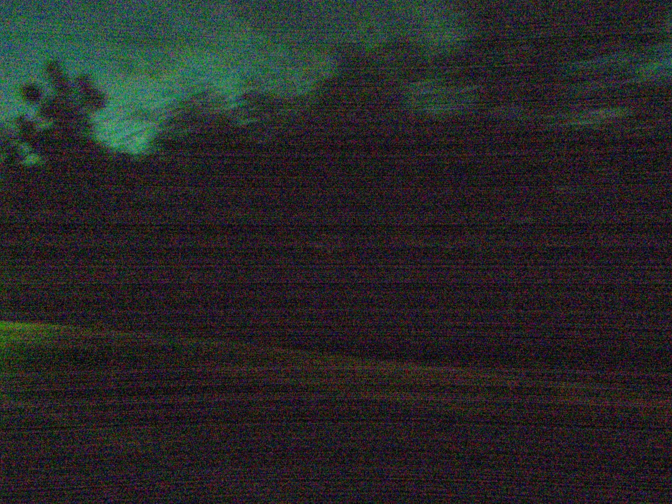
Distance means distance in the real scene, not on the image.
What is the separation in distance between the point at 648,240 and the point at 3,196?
66.8ft

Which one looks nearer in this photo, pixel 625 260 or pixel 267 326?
pixel 625 260

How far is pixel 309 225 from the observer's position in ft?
19.6

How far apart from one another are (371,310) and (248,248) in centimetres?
246

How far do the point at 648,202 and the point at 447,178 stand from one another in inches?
84.7

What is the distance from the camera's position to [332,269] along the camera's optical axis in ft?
21.3

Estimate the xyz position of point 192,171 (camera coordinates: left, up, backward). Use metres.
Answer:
(2.55, 1.36, -7.40)

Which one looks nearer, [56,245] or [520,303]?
[520,303]

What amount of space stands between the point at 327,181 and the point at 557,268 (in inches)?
121

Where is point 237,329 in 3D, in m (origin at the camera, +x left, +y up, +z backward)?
(1.58, -1.20, -6.64)

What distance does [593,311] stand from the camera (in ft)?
15.1

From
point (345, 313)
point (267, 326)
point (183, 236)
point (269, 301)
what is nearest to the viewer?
point (345, 313)

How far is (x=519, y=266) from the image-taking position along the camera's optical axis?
17.2 ft

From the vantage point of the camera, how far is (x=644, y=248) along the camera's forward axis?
167 inches

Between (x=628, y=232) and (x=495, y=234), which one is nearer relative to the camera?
(x=628, y=232)

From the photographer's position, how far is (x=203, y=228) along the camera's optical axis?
6.75 metres

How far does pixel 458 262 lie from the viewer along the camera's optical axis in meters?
5.18

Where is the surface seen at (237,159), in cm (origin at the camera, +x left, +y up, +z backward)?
(180, 162, -760)

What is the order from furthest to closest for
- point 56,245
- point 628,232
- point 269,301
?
point 56,245 → point 269,301 → point 628,232

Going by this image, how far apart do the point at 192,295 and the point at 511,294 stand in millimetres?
5086

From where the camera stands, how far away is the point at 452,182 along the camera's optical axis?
5.16m

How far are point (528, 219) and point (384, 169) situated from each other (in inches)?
72.5

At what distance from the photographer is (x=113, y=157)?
30.9ft
